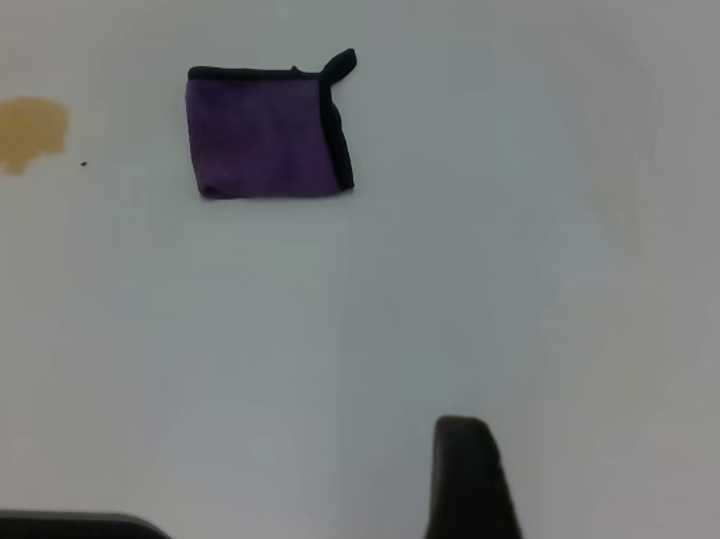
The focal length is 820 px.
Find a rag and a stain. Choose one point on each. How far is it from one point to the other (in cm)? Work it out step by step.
Rag: at (267, 136), depth ≈ 59.6 cm
Stain: at (14, 136), depth ≈ 60.5 cm
Difference across the image ≈ 18.6 cm
Depth difference = 60.5 − 59.6 = 0.9 cm
Total distance = √(difference across the image² + depth difference²) = √(18.6² + 0.9²) = 18.6 cm
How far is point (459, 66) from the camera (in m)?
0.649
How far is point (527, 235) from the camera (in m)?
0.566
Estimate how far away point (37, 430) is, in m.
0.488
